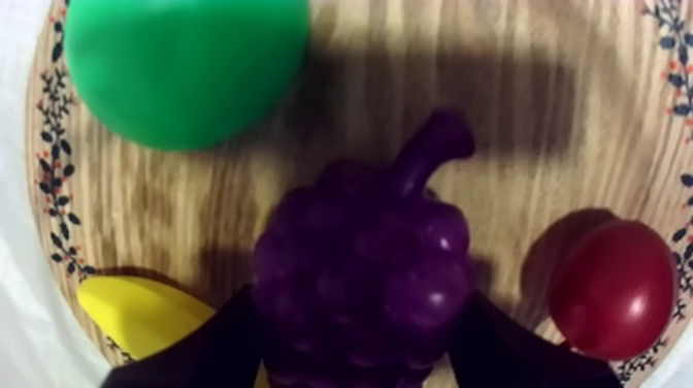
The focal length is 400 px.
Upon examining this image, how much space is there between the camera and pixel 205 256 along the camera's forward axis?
0.532 ft

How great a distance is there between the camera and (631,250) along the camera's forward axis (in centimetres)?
10.3

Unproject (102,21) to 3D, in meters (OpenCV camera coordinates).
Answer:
(-0.057, -0.041, 0.074)

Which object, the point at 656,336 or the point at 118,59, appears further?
the point at 656,336

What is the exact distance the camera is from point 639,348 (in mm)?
101

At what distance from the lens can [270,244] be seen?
10.4 cm

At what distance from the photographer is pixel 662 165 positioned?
0.120 m

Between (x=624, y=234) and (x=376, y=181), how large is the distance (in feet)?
0.280

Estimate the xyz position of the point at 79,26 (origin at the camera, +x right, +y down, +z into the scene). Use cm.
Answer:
(-6.6, -4.3, 7.6)

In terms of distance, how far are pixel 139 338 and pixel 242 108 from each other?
0.365 feet

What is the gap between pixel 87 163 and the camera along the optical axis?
150mm

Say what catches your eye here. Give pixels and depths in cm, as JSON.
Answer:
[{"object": "wooden board", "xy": [535, 124], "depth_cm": 12.8}]

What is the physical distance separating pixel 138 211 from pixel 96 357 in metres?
0.129

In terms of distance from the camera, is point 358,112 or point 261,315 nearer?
point 261,315

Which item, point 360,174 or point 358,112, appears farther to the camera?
point 358,112

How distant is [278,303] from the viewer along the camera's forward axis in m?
0.099

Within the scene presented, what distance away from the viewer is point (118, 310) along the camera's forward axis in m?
0.144

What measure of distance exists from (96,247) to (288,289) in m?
0.124
